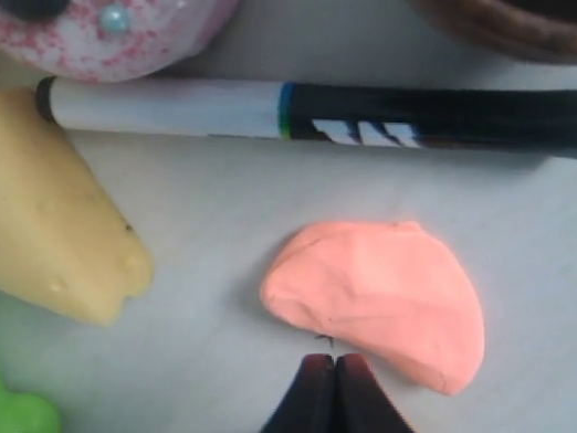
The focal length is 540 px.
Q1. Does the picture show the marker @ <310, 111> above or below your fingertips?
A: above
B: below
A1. A

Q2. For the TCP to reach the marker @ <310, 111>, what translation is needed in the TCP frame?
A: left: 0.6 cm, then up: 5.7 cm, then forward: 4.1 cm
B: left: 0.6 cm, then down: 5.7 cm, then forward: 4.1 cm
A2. A

